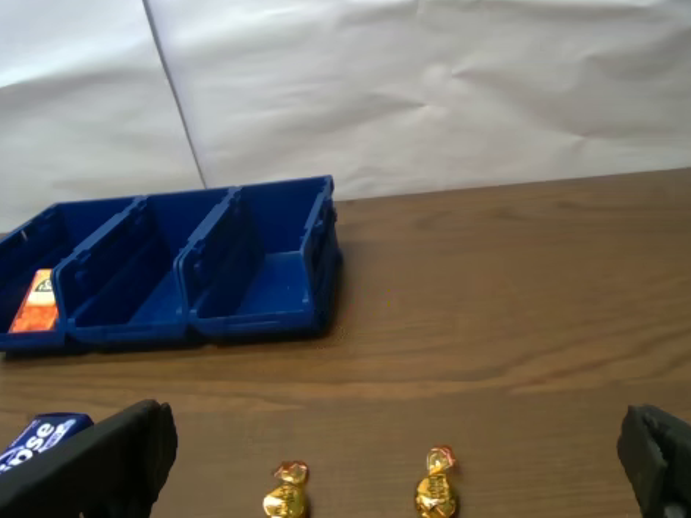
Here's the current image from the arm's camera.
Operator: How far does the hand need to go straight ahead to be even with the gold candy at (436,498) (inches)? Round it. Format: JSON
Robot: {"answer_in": 3}
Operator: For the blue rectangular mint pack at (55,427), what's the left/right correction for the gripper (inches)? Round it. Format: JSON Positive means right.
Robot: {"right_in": -9}
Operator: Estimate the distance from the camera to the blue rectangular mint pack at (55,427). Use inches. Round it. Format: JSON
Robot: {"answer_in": 12}
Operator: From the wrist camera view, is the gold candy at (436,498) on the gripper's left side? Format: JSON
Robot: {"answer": false}
